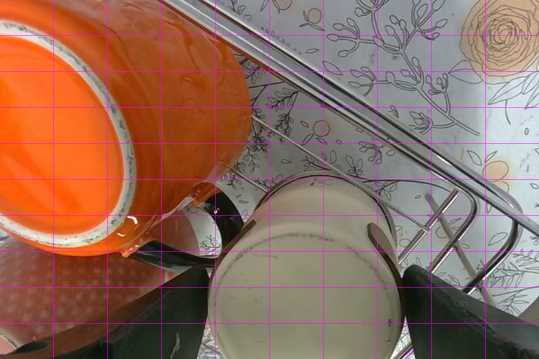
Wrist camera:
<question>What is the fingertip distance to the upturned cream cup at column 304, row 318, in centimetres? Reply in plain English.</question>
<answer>Measured at the fingertips, my distance to the upturned cream cup at column 304, row 318 is 2.4 centimeters.</answer>
